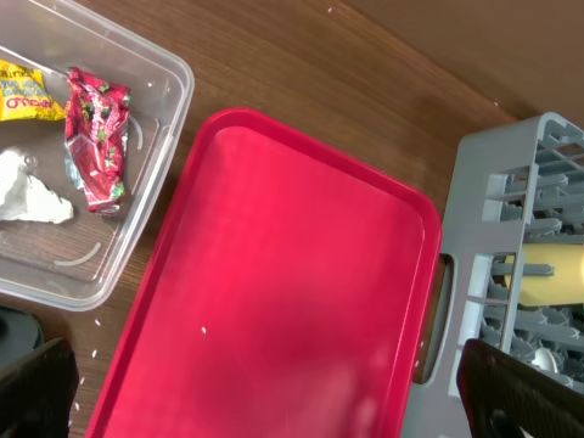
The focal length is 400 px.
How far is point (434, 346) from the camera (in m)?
0.429
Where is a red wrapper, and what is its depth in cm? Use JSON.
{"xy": [97, 105], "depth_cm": 32.9}
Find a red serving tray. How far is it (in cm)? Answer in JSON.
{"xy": [265, 353], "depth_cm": 37.8}
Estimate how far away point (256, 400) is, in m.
0.369
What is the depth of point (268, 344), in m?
0.380
